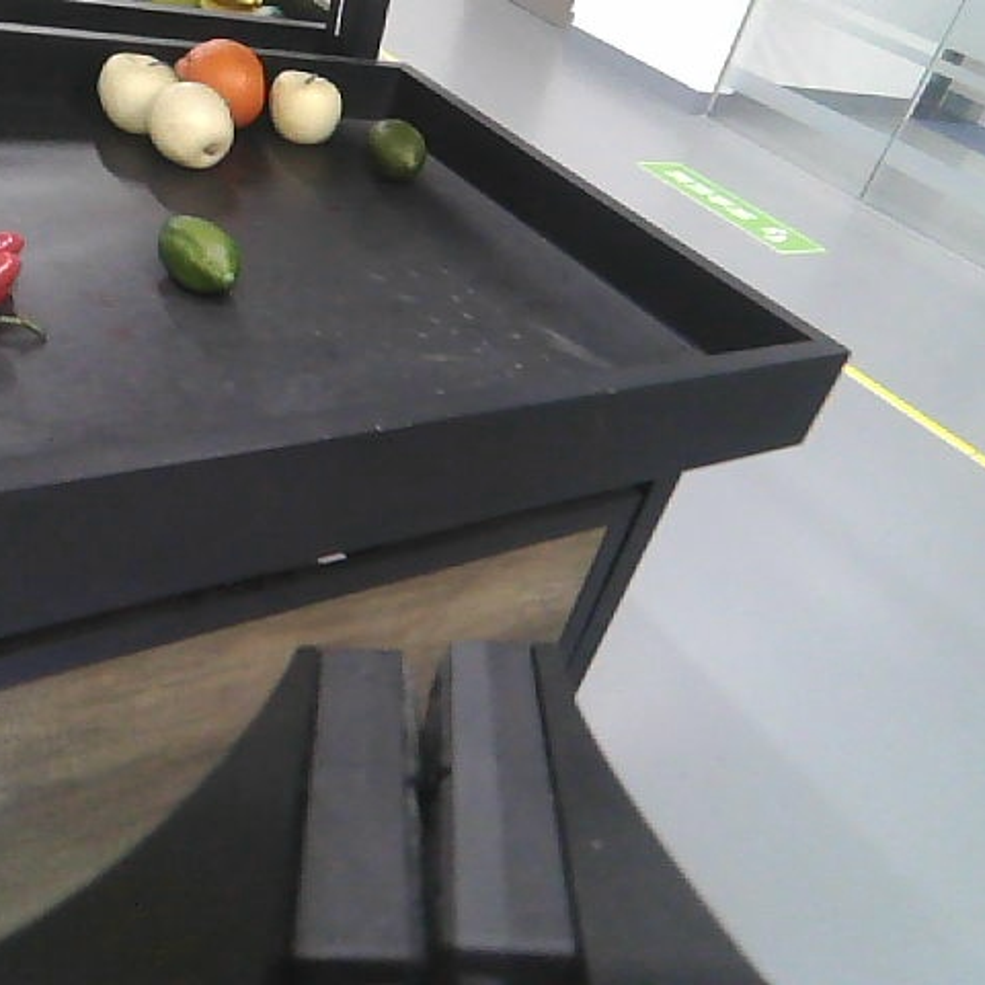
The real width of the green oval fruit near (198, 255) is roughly 2.5 in.
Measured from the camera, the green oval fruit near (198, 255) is 31.1 in away.
